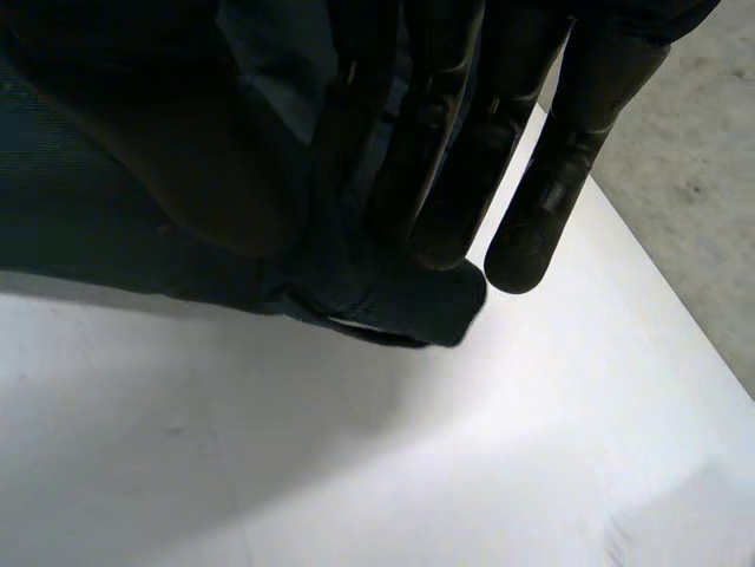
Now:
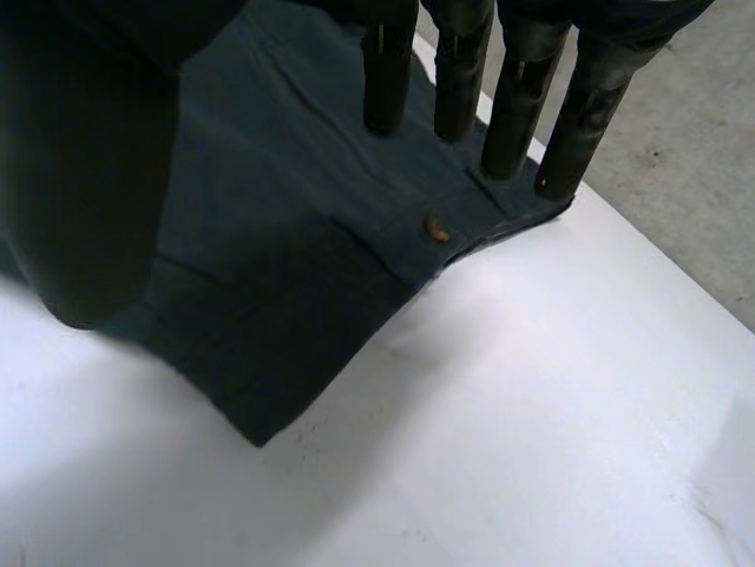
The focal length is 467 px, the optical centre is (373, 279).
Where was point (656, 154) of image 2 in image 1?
[697, 189]
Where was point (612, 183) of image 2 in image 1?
[642, 213]
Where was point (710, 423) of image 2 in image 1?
[666, 473]
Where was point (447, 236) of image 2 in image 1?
moved
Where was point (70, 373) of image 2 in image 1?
out of view
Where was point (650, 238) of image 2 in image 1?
[670, 281]
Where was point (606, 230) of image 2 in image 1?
[619, 254]
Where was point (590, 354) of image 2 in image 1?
[540, 352]
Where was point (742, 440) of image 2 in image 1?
[701, 505]
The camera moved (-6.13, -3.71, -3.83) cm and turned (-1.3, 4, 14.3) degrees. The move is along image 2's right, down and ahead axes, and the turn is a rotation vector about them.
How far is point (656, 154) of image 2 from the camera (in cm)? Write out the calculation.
Same point in image 1: (697, 189)
Lens distortion: small
Without the rotation = (697, 189) rotated by (1.3, -4, -14.3) degrees = (621, 111)
Shift in y = 111 - 154 = -43 px
Pixels from centre = 111 - 279 = -168 px
Depth = (focal length * move down - pixels from centre * move ahead) / shift = (467 * (-3.71) - (-168) * (-3.83)) / (-43) = (-1732.57 - 643.44) / (-43) = -2376.01 / (-43) = 55.3 cm
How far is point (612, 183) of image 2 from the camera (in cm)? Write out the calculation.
Same point in image 1: (642, 213)
Lens distortion: small
Without the rotation = (642, 213) rotated by (1.3, -4, -14.3) degrees = (577, 146)
Shift in y = 146 - 183 = -37 px
Pixels from centre = 146 - 279 = -133 px
Depth = (focal length * move down - pixels from centre * move ahead) / shift = (467 * (-3.71) - (-133) * (-3.83)) / (-37) = (-1732.57 - 509.39) / (-37) = -2241.96 / (-37) = 60.6 cm
